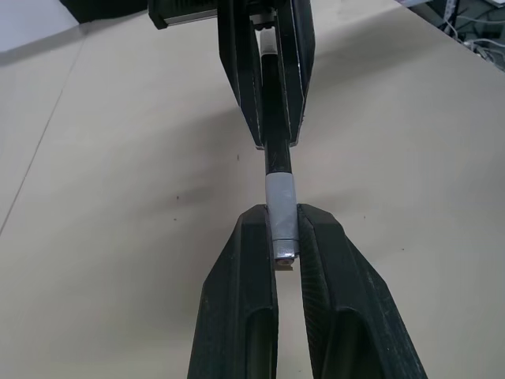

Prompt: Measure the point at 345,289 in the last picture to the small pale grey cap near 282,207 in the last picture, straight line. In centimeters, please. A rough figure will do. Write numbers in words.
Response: four centimetres

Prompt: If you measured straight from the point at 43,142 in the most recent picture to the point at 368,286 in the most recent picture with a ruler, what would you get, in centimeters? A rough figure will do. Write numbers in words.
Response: thirty-five centimetres

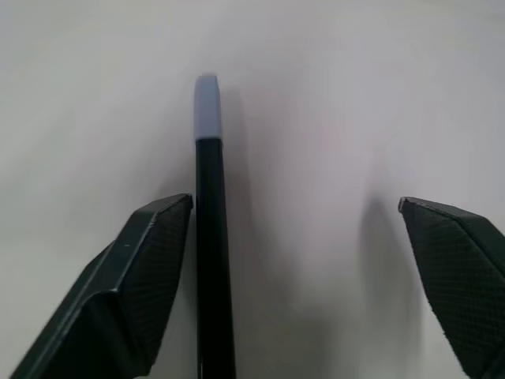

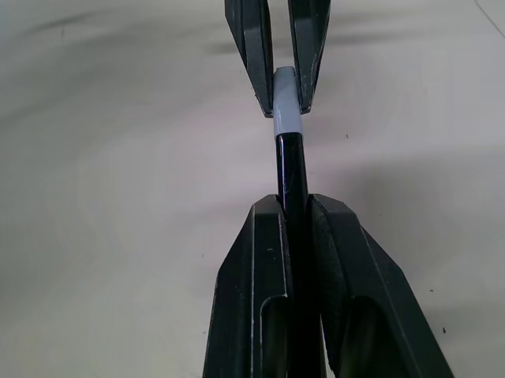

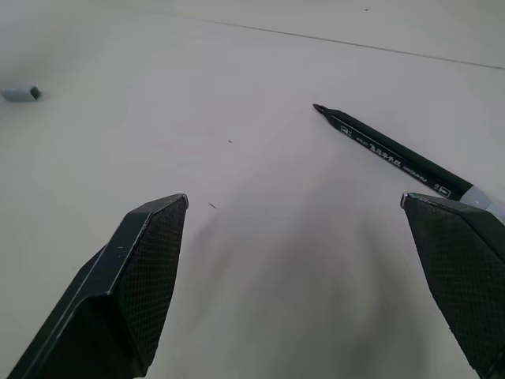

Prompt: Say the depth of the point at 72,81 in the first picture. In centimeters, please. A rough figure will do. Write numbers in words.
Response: forty centimetres

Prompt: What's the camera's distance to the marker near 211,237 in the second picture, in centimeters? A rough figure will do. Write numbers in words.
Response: nine centimetres

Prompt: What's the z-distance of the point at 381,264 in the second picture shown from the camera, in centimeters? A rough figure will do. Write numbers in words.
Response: eleven centimetres

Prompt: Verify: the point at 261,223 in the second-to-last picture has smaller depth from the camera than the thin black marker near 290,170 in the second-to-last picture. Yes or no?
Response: yes

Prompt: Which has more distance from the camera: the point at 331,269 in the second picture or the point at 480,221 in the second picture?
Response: the point at 331,269 in the second picture

